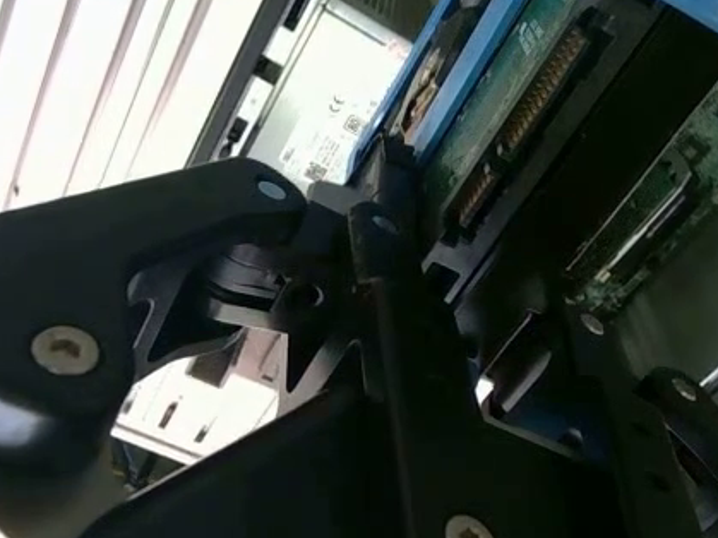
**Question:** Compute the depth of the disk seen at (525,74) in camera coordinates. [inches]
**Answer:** 4.8 inches

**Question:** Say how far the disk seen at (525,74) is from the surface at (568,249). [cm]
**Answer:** 3.4 centimeters

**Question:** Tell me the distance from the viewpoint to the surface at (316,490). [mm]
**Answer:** 71 millimeters

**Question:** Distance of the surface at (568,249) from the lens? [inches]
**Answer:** 5.1 inches

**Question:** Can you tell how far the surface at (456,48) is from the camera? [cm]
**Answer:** 17.1 centimeters

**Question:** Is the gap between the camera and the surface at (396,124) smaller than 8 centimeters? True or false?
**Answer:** False

